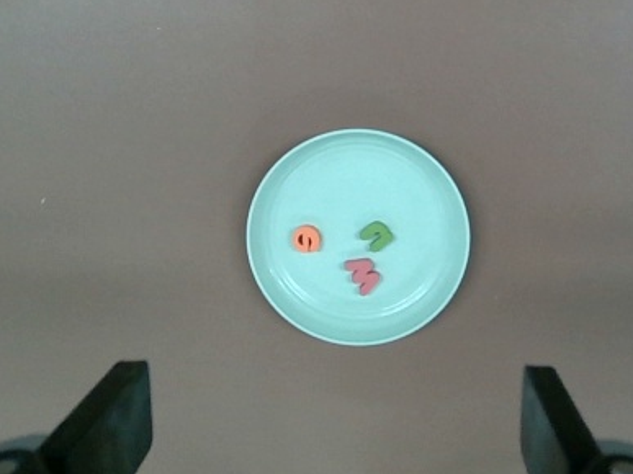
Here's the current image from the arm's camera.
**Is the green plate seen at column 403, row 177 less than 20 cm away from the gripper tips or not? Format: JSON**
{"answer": false}

